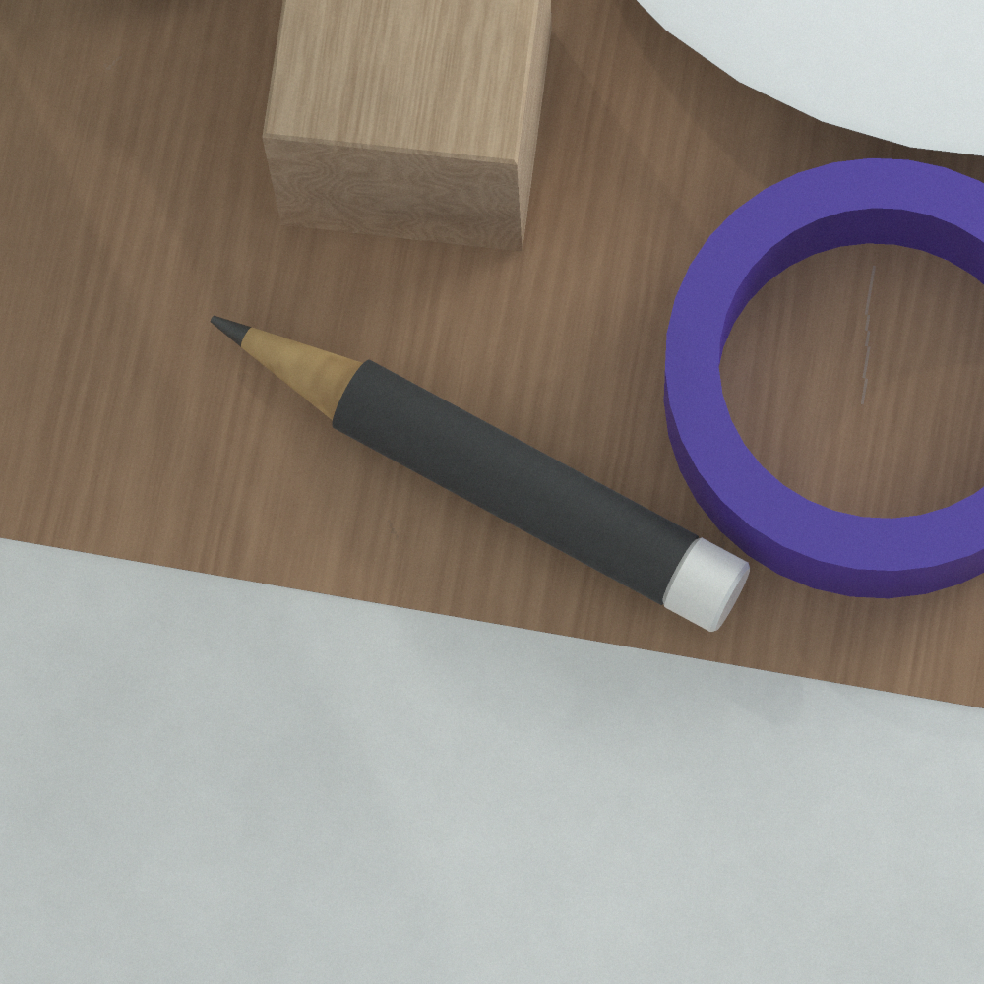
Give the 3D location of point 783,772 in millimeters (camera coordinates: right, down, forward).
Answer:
(67, 65, 944)

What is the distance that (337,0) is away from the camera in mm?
939

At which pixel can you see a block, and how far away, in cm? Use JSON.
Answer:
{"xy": [407, 117], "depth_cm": 93.1}

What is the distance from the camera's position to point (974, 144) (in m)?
0.96

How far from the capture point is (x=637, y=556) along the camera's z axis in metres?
0.94

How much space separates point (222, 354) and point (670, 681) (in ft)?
0.44

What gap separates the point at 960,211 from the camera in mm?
957

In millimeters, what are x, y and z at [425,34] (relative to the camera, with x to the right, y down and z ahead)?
(-15, -105, 936)

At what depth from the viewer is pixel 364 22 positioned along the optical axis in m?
0.94

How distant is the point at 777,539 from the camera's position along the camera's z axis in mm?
935

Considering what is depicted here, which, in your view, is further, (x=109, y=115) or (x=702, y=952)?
(x=109, y=115)

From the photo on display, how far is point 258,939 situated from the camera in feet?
3.07

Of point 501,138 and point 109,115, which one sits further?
point 109,115

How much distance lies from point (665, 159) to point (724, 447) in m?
0.09

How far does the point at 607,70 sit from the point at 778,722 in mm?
168

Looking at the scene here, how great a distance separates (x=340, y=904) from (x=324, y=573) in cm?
7.9

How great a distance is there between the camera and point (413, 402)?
954 mm
